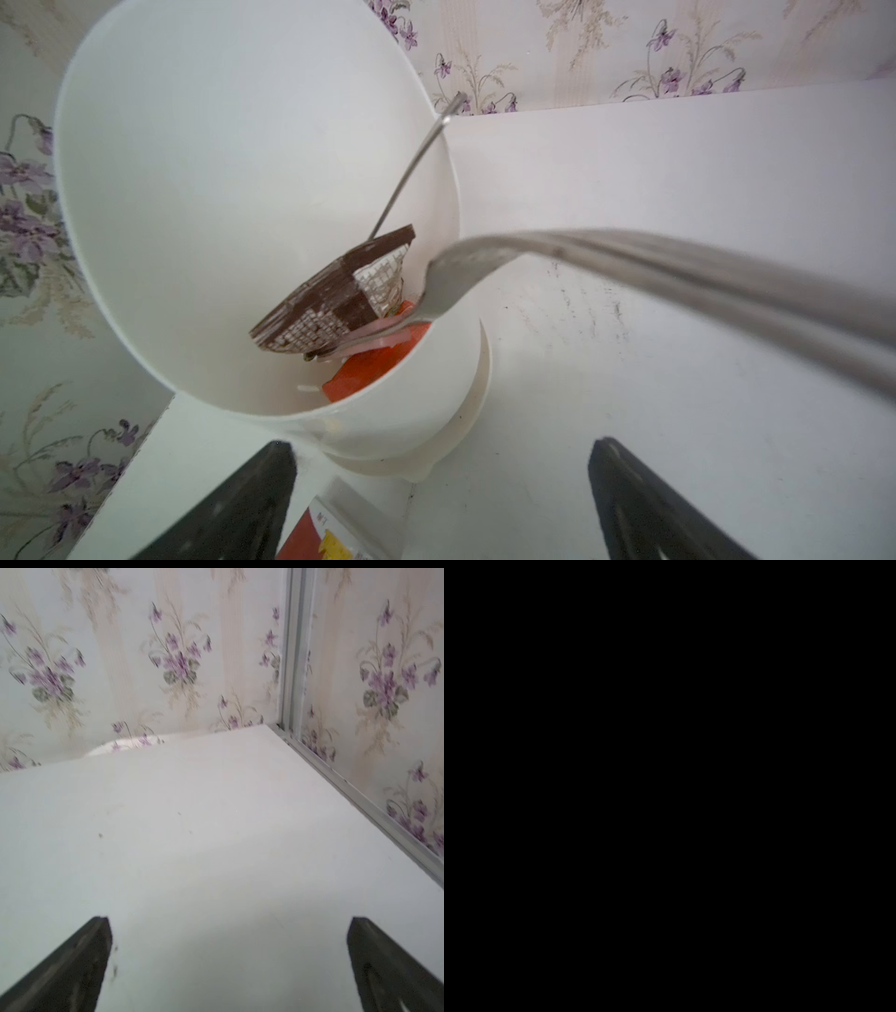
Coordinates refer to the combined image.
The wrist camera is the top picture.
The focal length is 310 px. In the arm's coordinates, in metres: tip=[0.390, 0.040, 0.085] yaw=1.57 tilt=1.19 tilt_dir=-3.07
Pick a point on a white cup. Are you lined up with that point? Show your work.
White cup: at (218, 194)
Going straight down, the gripper lands at: (473, 494)
Error right in the picture ~ -0.090 m
Error up in the picture ~ 0.088 m
Picture right, in the arm's axes = (cos(yaw), sin(yaw)) = (cos(1.57), sin(1.57)) = (0.001, 1.000)
Picture up, in the arm's axes = (-sin(yaw), cos(yaw)) = (-1.000, 0.001)
Move = error right * picture right + error up * picture up = -0.090 * (0.001, 1.000) + 0.088 * (-1.000, 0.001) = (-0.088, -0.090) m
New position = tip + move = (0.390, 0.040) + (-0.088, -0.090) = (0.302, -0.050) m
Length of the move = sqrt((-0.088)**2 + (-0.090)**2) = 0.126 m
Lined up (within 0.02 m)? 0.126 >= 0.02, so no
